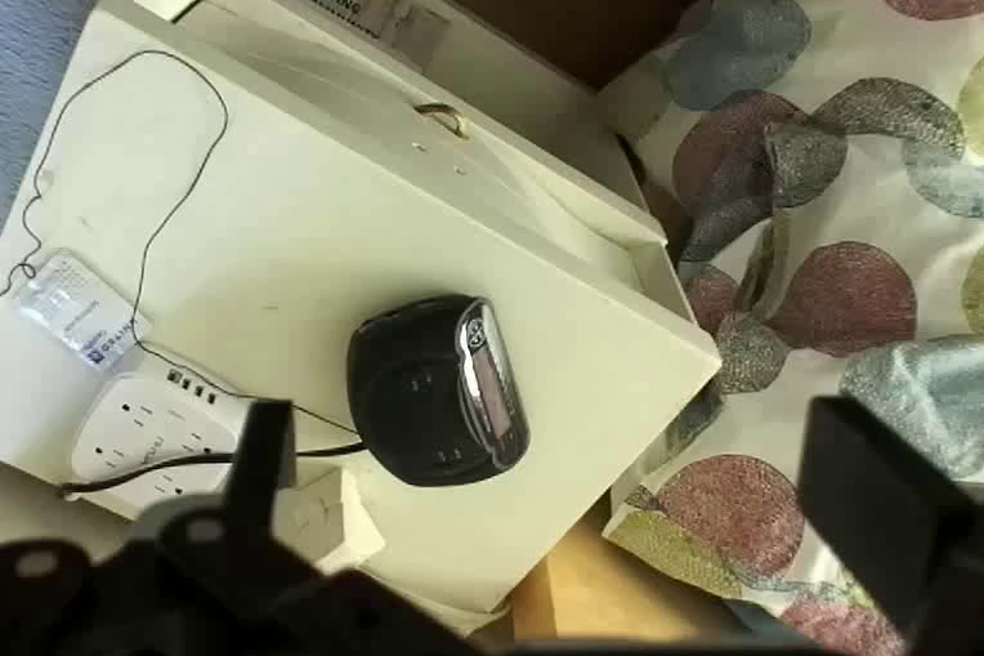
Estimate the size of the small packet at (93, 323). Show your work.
Real size ≈ 8.0 cm
Endpoints: (35, 273), (126, 351)
Size in the image = √((126 − 35)² + (351 − 273)²) = 120 px
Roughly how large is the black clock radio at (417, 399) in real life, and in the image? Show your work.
Real size ≈ 10.6 cm
Endpoints: (354, 418), (510, 373)
Size in the image = √((510 − 354)² + (418 − 373)²) = 162 px
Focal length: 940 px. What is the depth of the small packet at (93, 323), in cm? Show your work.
Distance from the camera = focal length × real size / size in the image = 940 × 8.0 / 120 = 62.7 cm
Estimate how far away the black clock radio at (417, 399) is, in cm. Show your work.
Distance from the camera = focal length × real size / size in the image = 940 × 10.6 / 162 = 61.5 cm
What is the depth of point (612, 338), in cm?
62.3
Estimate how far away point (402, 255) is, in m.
0.61
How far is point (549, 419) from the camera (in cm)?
66.3
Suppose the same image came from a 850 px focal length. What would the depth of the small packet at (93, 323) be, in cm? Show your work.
Distance from the camera = focal length × real size / size in the image = 850 × 8.0 / 120 = 56.7 cm
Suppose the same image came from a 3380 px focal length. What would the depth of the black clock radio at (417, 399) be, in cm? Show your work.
Distance from the camera = focal length × real size / size in the image = 3380 × 10.6 / 162 = 221.2 cm
